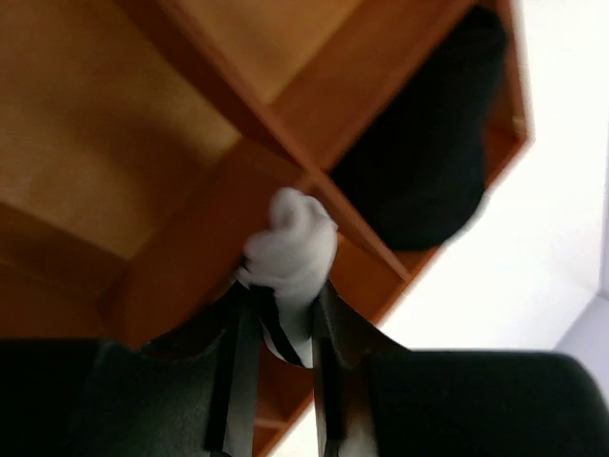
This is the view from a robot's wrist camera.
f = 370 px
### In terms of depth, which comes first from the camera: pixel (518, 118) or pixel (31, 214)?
Pixel (31, 214).

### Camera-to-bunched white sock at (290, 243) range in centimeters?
11 cm.

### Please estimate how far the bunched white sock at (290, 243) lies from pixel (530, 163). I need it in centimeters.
26 cm.

